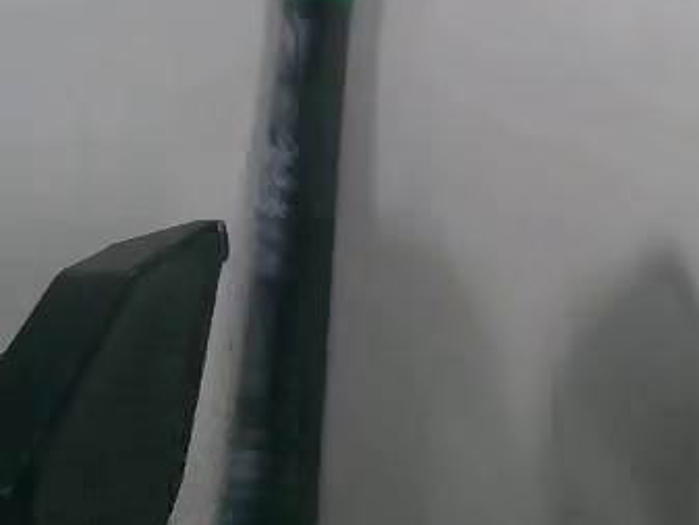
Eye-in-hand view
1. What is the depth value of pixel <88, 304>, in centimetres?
7.3 centimetres
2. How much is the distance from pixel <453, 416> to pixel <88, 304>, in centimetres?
5.3 centimetres
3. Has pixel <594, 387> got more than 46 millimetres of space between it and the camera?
Yes
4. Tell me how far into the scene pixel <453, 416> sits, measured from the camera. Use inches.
4.3 inches
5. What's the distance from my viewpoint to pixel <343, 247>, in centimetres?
11.5 centimetres
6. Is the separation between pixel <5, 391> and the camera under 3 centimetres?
No
